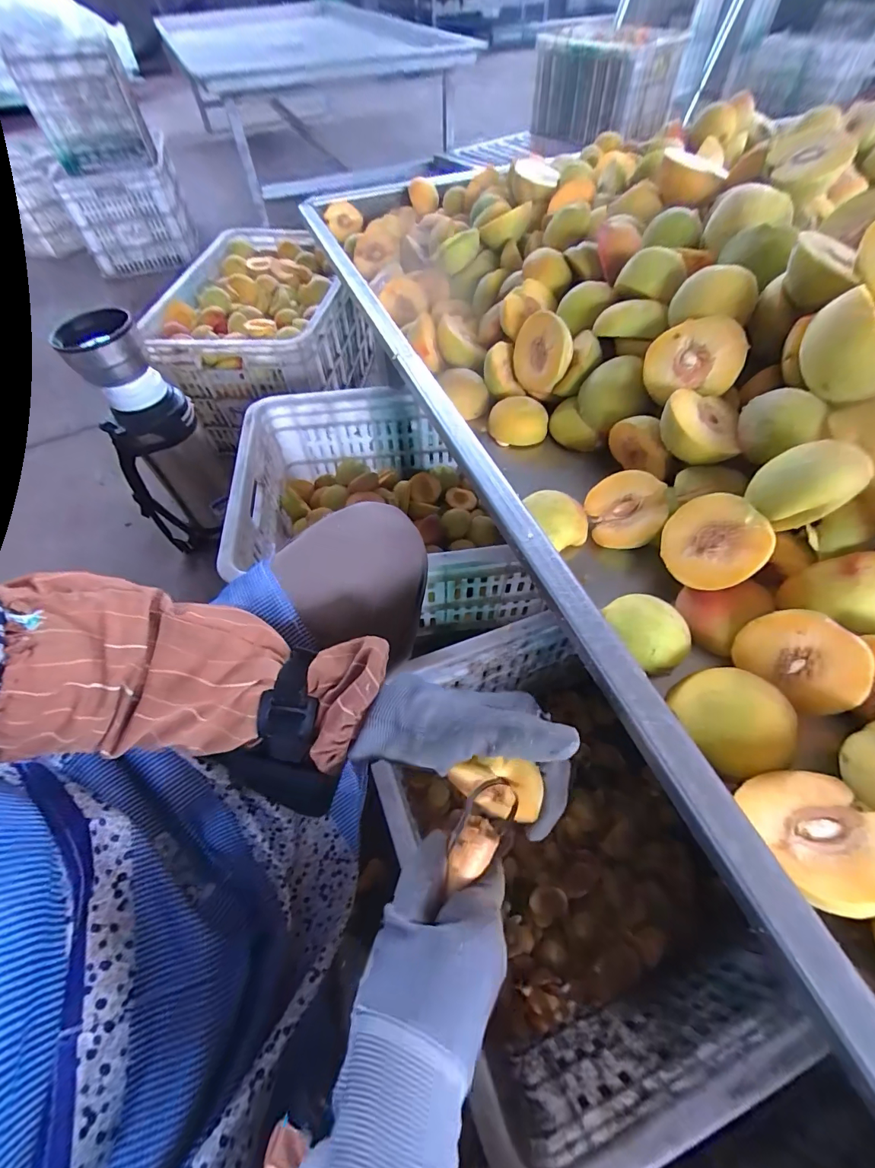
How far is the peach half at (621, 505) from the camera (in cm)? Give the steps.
Edge pixels: (583, 509), (669, 509)
Real size ≈ 6.7 cm
Apparent size = 669 − 583 = 86 px
Focal length ≈ 440 px
Depth = focal length × real size / apparent size = 440 × 6.7 / 86 = 34.3 cm
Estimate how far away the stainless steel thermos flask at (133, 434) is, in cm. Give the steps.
Edge pixels: (86, 312), (211, 546)
Real size ≈ 43.2 cm
Apparent size = √((211 − 86)² + (546 − 312)²) = 265 px
Depth = focal length × real size / apparent size = 440 × 43.2 / 265 = 71.7 cm
